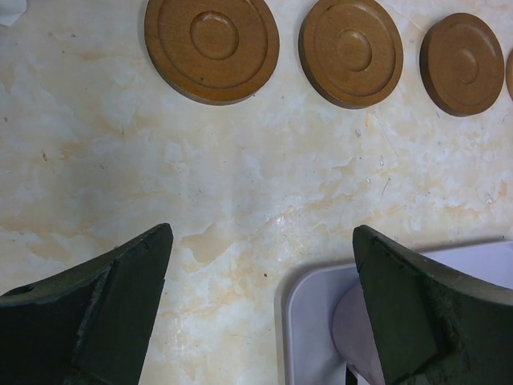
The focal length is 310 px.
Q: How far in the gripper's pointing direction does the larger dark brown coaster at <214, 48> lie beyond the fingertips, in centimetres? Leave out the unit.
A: 17.3
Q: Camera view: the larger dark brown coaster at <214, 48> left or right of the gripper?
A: left
